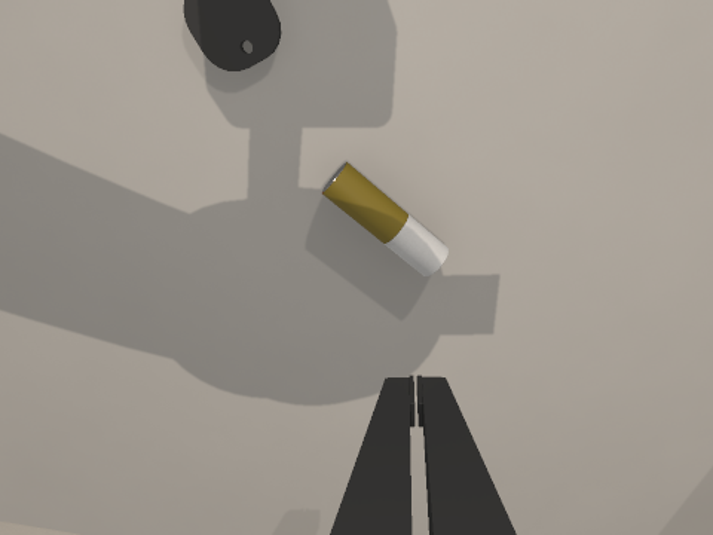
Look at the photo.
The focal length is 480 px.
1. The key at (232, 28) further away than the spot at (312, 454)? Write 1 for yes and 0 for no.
0
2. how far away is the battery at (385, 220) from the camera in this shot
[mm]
Close to 167 millimeters.
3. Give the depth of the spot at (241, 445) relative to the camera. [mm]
That's 240 millimeters.
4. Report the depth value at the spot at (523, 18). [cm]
Estimated at 14.8 centimeters.
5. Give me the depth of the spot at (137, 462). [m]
Roughly 0.249 meters from the viewpoint.
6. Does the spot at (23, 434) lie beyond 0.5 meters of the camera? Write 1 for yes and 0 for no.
0
